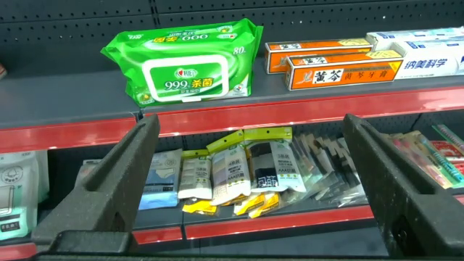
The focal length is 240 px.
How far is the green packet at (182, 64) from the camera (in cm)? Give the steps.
Actual size ≈ 18.7 cm
Edge pixels: (122, 71), (254, 56)
Size in the image = √((254 − 122)² + (71 − 56)²) = 133 px
Distance = focal length × actual size / size in the image = 240 × 18.7 / 133 = 33.7 cm
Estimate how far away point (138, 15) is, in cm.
54.5
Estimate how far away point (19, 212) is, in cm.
63.9
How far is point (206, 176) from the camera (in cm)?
75.8
